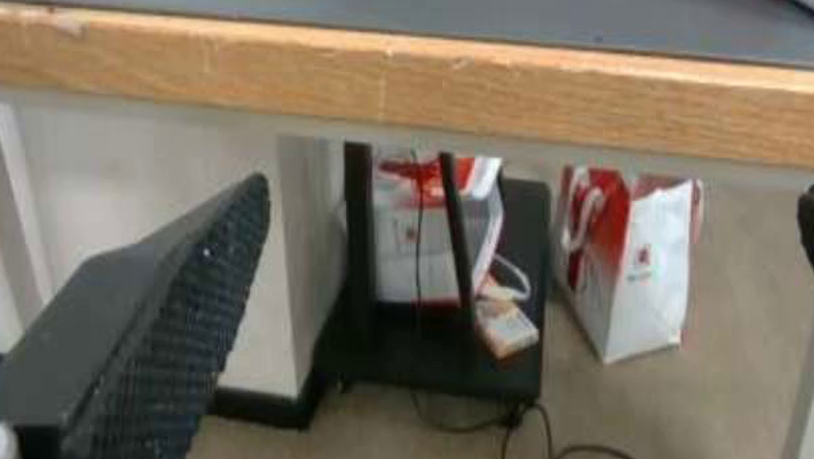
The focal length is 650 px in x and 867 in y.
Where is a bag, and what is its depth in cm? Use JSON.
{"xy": [623, 230], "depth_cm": 128.0}
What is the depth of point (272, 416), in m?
1.20
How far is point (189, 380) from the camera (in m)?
0.09
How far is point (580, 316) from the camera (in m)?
1.45
